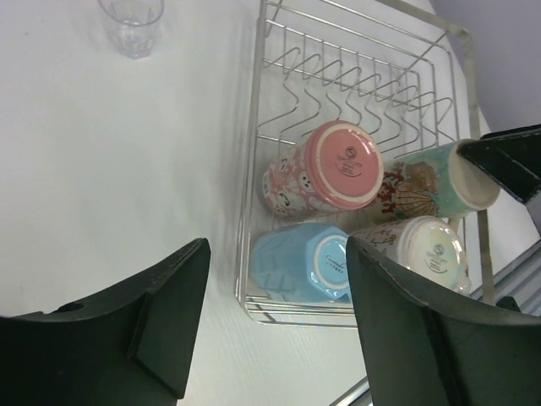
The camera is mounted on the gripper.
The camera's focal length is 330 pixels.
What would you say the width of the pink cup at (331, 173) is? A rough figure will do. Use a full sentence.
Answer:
The width of the pink cup at (331, 173) is 78mm.
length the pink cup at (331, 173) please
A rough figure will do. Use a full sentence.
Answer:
From one end to the other, the pink cup at (331, 173) is roughly 132mm.
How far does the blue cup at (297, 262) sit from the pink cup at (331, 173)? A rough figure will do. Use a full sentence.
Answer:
The pink cup at (331, 173) and the blue cup at (297, 262) sit about 84mm from each other.
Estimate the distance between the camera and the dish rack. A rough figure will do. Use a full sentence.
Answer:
The dish rack sits 502mm from the camera.
